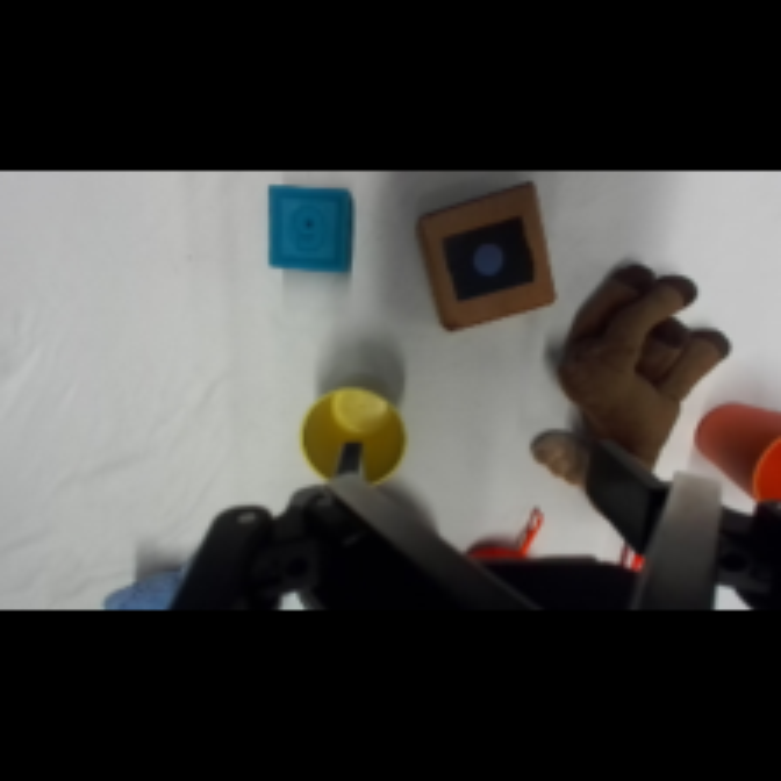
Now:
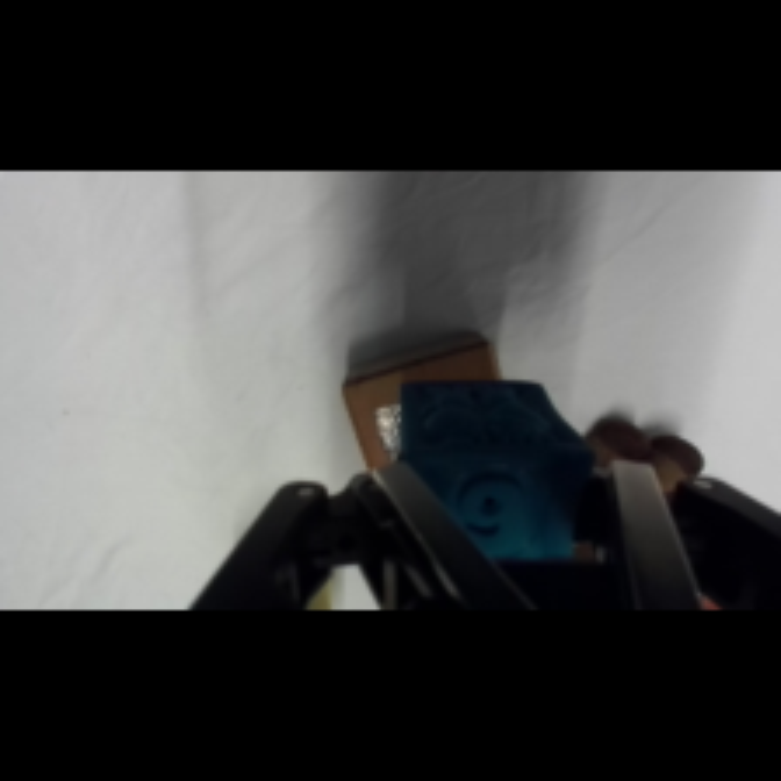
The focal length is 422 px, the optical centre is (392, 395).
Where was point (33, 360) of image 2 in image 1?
[168, 213]
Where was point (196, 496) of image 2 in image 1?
[287, 334]
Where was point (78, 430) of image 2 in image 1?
[197, 274]
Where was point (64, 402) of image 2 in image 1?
[189, 249]
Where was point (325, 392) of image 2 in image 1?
[397, 243]
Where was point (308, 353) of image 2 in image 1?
[385, 209]
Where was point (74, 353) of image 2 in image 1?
[201, 207]
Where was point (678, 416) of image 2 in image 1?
[676, 267]
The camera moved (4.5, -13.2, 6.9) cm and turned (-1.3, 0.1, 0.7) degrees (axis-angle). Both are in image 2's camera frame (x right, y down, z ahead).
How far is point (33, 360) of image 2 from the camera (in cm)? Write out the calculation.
Match in image 1: (168, 213)
Lens distortion: small
Corrected for the turn = (168, 213) rotated by (1.3, -0.1, -0.7) degrees = (163, 204)
Parallax in y = 204 − 360 = -156 px
Pixels from centre = 204 − 395 = -191 px
Depth = (focal length × move down − pixels from centre × move ahead) / parallax = (422 × (-13.2) − (-191) × 6.9) / (-156) = (-5570.4 − (-1317.9)) / (-156) = -4252.5 / (-156) = 27.3 cm
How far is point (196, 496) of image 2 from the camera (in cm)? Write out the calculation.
Match in image 1: (287, 334)
Lens distortion: small
Corrected for the turn = (287, 334) rotated by (1.3, -0.1, -0.7) degrees = (285, 325)
Parallax in y = 325 − 496 = -171 px
Pixels from centre = 325 − 395 = -70 px
Depth = (focal length × move down − pixels from centre × move ahead) / parallax = (422 × (-13.2) − (-70) × 6.9) / (-171) = (-5570.4 − (-483)) / (-171) = -5087.4 / (-171) = 29.8 cm
